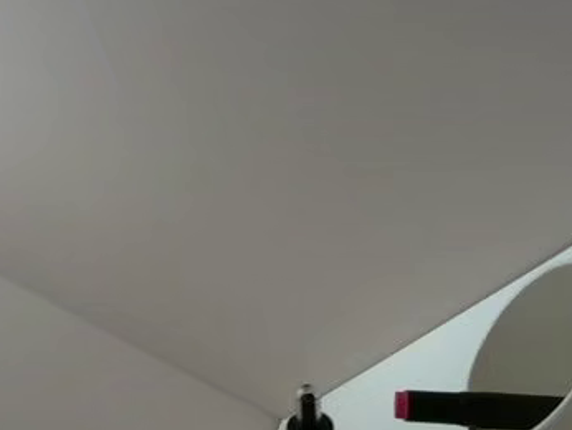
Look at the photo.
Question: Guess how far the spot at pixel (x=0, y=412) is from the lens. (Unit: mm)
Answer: 780 millimeters, roughly.

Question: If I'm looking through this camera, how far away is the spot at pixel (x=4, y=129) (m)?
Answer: Depth: 0.647 meters.

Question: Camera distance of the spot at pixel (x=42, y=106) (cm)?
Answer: Close to 60.2 centimeters.

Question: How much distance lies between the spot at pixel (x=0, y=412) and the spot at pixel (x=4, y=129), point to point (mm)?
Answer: I get 361 millimeters.

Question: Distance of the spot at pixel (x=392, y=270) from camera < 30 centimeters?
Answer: Nope

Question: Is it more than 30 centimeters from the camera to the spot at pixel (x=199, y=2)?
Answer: Yep

